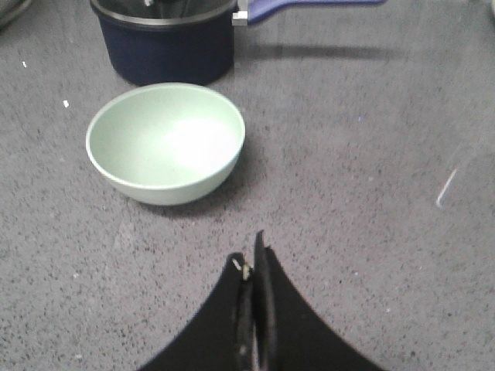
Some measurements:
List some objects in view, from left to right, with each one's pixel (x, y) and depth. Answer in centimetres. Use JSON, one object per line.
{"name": "light green bowl", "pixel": [160, 144], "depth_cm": 39.2}
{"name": "dark blue pot", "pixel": [199, 52], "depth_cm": 42.8}

